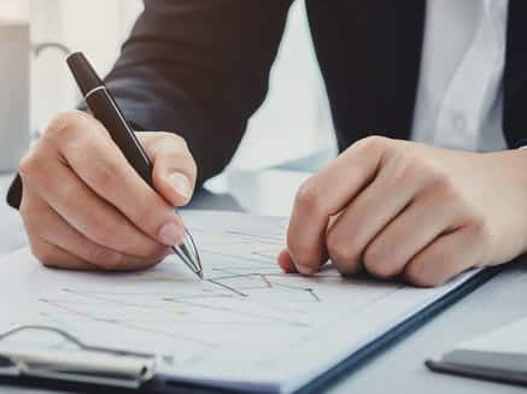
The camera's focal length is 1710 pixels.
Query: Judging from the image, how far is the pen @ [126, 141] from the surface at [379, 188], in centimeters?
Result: 13 centimeters
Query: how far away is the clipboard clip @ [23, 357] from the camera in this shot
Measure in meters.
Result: Estimated at 0.65 meters.
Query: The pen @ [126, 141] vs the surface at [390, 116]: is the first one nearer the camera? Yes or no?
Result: Yes
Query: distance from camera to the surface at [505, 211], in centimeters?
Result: Its depth is about 78 centimeters.
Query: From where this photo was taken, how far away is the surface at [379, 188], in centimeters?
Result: 76 centimeters from the camera.
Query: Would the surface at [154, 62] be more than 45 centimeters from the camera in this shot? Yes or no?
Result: Yes
